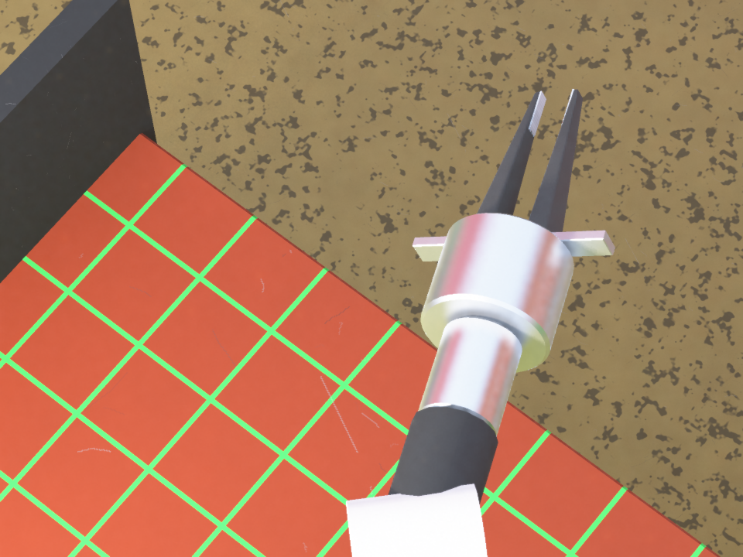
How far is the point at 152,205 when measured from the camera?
5.720 ft

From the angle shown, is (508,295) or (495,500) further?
(495,500)

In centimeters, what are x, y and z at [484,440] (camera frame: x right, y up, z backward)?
(5.5, -8.0, -140.5)

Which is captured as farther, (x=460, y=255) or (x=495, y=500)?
(x=495, y=500)

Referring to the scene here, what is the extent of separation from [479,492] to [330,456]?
0.942 ft

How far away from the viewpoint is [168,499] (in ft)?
5.466

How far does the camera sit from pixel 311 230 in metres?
2.524

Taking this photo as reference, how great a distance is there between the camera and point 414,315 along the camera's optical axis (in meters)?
2.489

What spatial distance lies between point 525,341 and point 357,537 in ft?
0.499

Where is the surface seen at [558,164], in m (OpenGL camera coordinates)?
(0.098, 0.060, -1.497)

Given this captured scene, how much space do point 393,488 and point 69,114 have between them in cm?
37.9

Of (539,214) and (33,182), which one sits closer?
(539,214)

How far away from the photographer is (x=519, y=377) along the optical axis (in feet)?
8.081

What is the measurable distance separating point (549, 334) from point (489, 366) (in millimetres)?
40

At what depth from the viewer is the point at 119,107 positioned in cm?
171.3

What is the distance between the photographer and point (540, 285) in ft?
4.731

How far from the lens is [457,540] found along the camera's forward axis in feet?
4.457

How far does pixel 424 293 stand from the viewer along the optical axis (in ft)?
8.192

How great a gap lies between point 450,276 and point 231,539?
0.287m

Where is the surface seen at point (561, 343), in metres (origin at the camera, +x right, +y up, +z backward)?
(0.164, -0.057, -2.475)

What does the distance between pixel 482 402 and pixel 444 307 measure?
5.8 centimetres
